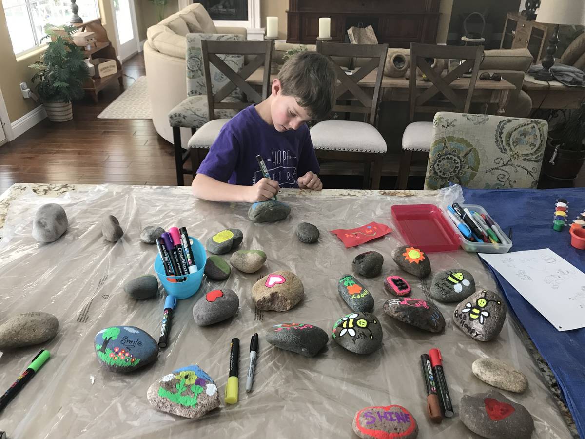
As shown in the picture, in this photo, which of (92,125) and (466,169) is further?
(92,125)

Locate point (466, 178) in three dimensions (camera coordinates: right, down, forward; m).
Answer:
(0.61, -0.14, 1.48)

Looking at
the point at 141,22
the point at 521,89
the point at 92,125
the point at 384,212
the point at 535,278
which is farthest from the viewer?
the point at 141,22

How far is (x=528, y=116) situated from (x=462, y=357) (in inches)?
119

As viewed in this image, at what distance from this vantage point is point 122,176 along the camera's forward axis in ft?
9.68

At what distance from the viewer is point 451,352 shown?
2.51 feet

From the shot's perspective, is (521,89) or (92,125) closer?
(521,89)

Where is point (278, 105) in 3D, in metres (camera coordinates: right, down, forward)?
(-0.04, -0.32, 1.17)

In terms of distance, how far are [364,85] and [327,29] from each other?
920 millimetres

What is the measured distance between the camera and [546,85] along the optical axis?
312 centimetres

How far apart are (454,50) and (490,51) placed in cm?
53

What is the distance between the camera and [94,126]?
12.5ft

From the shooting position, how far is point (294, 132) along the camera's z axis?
1.39 metres

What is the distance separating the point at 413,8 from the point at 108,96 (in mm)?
4267

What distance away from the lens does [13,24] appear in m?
3.73

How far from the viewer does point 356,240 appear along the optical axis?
3.48ft

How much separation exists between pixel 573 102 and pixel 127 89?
4.39 meters

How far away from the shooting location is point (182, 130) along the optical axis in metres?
3.16

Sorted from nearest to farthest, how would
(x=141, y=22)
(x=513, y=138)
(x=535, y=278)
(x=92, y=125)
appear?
(x=535, y=278) → (x=513, y=138) → (x=92, y=125) → (x=141, y=22)

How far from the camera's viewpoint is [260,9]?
652 cm

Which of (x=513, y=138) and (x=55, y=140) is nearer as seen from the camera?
(x=513, y=138)

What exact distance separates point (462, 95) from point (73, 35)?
382 centimetres

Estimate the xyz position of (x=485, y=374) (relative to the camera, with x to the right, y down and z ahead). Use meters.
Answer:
(0.32, 0.26, 0.71)
